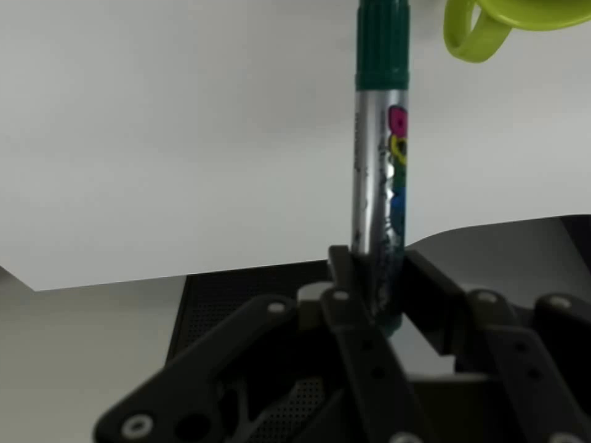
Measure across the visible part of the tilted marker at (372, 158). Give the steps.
True size ~ 1.8 cm
Endpoints: (353, 158), (406, 159)
Size in pixels = sqrt((406 - 353)**2 + (159 - 158)**2) = 53 px
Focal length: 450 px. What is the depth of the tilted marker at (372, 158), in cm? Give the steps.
Distance = focal length * true size / size in pixels = 450 * 1.8 / 53 = 15.3 cm
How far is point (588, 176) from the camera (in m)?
0.397
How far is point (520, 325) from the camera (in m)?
0.112
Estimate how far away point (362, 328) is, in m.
0.104
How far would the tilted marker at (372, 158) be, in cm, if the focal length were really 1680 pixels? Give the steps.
Distance = focal length * true size / size in pixels = 1680 * 1.8 / 53 = 57.1 cm
